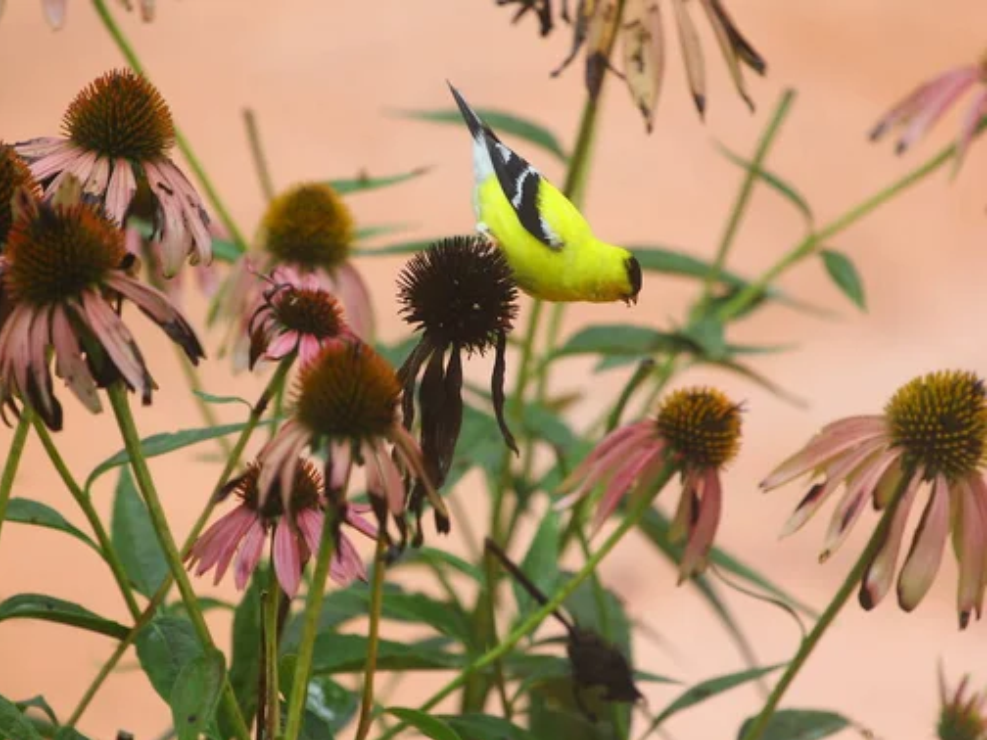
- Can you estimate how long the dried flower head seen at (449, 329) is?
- The maximum extent of the dried flower head seen at (449, 329) is roughly 0.116 m.
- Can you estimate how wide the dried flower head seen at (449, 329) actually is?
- The physical width of the dried flower head seen at (449, 329) comes out to 0.047 m.
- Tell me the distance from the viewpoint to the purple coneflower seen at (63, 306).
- The purple coneflower seen at (63, 306) appears at a camera distance of 1.039 m.
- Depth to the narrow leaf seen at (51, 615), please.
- In this image, the depth of the narrow leaf seen at (51, 615) is roughly 1.153 m.
